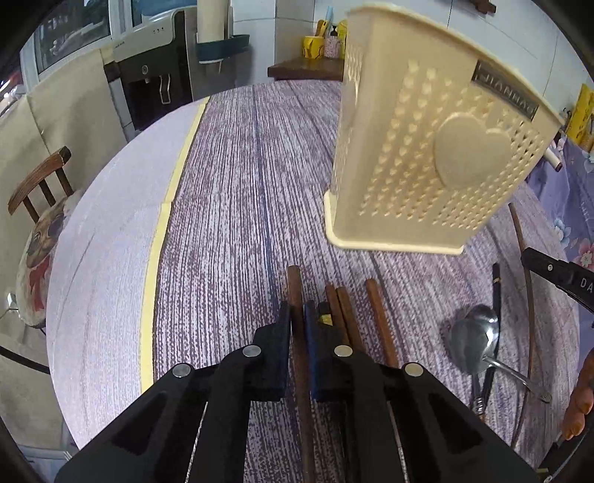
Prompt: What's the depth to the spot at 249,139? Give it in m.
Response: 0.248 metres

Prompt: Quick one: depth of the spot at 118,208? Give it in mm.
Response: 181 millimetres

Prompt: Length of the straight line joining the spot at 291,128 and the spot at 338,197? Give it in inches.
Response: 7.1 inches

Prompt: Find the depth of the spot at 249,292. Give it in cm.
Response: 14.5 centimetres

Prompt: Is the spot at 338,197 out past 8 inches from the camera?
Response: No

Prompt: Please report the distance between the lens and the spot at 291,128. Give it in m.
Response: 0.267 metres

